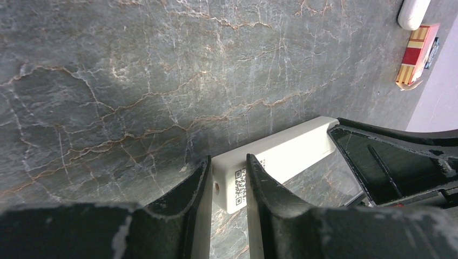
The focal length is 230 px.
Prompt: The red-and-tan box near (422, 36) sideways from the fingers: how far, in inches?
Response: 11.4 in to the right.

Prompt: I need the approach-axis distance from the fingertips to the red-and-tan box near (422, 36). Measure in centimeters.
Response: 24.9 cm.

